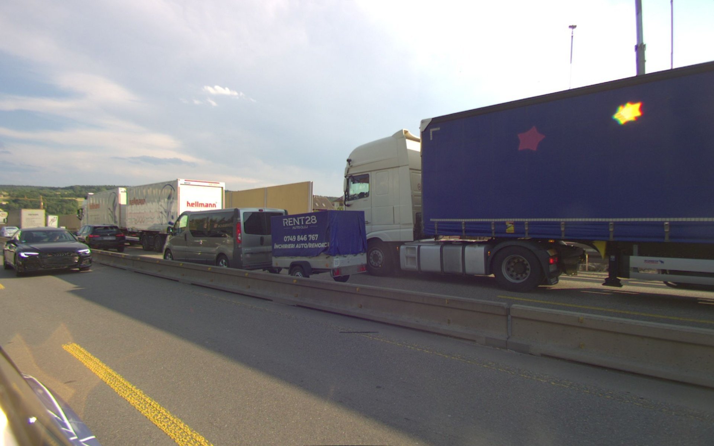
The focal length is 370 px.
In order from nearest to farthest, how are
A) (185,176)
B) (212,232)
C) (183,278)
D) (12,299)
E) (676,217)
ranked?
(676,217)
(12,299)
(183,278)
(212,232)
(185,176)

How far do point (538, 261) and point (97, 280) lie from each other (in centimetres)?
1124

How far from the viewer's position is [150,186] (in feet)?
67.9

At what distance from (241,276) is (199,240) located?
372cm

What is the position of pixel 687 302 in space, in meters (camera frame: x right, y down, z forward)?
(5.83, 1.36, 6.44)

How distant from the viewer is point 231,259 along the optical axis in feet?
31.9

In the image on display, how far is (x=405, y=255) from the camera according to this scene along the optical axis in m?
9.76

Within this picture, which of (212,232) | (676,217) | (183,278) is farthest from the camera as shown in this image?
(212,232)

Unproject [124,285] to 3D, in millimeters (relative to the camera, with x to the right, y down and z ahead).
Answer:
(-5707, 1561, 9325)

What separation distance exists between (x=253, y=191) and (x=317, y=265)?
900 inches

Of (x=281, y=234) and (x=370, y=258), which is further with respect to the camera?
(x=281, y=234)

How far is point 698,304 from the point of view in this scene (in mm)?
6253

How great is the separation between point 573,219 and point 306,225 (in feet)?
17.8

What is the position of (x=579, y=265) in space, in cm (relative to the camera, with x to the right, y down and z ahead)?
(469, 87, 761)

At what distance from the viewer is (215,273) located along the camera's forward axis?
8623mm

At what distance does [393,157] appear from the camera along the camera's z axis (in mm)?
9924

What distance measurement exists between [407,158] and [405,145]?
1.14 feet

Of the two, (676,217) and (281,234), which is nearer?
(676,217)

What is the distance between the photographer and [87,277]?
10.9 m

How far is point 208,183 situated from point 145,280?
33.2ft

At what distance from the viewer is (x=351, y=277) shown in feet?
29.3

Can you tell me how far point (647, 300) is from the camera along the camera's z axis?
6664 mm

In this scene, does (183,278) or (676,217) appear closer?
(676,217)
